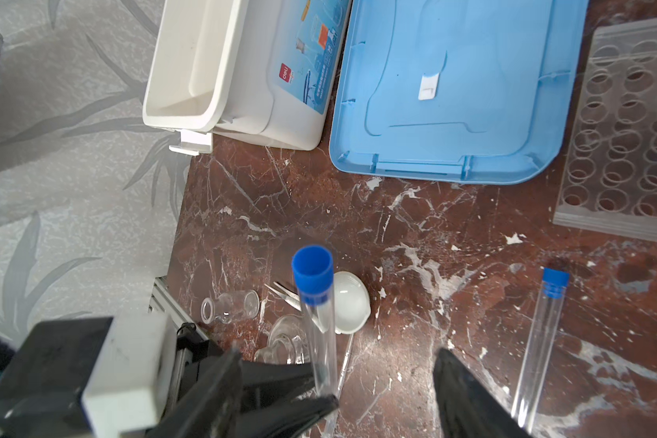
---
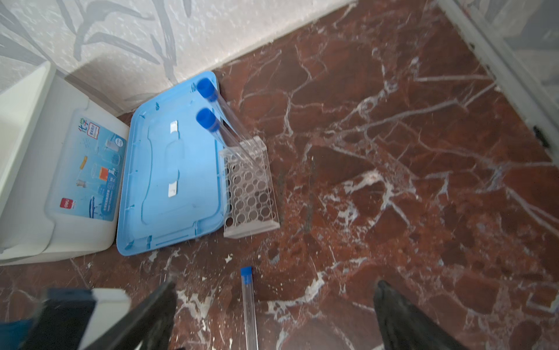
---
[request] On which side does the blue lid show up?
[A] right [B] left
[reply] [B] left
